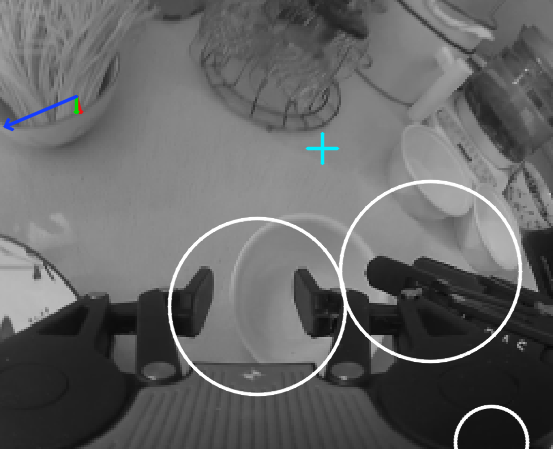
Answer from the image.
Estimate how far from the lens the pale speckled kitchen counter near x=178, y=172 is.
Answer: Approximately 26.0 centimeters.
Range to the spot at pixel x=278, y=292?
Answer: Looks like 24.7 centimeters.
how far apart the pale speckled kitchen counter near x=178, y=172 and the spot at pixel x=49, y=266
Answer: Roughly 14.1 centimeters in a straight line.
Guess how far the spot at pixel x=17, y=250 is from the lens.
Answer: Roughly 14.2 centimeters.
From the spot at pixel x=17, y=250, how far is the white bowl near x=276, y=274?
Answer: Just about 18.3 centimeters.
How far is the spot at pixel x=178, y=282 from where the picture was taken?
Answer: It's 22.7 centimeters away.
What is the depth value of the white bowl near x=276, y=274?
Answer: Somewhere near 24.5 centimeters.
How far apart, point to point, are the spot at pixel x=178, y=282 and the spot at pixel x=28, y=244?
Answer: It's about 12.3 centimeters.
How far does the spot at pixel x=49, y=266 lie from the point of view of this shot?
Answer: It's 14.4 centimeters away.
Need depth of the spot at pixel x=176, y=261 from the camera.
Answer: Looks like 23.2 centimeters.
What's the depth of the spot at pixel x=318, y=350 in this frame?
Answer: It's 23.3 centimeters away.
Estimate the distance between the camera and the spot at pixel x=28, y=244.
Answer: Approximately 18.9 centimeters.
